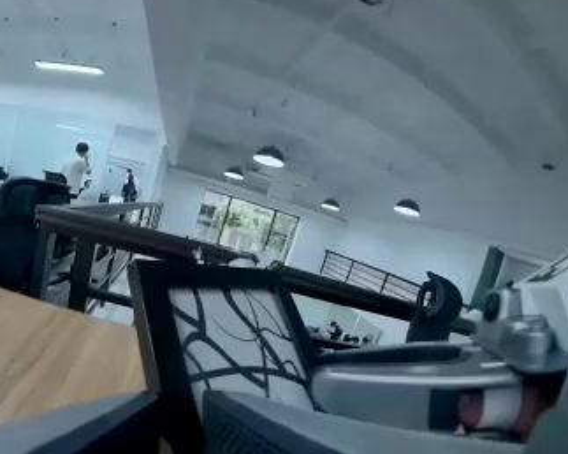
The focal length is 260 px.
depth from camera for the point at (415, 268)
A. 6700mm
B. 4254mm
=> A.
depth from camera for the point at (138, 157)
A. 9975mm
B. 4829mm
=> B.
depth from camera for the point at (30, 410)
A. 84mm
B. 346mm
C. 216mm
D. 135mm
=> C.
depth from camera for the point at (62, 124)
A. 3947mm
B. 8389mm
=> A.
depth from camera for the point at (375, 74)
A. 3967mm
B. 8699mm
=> A.
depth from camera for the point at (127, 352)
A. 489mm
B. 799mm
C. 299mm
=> A.
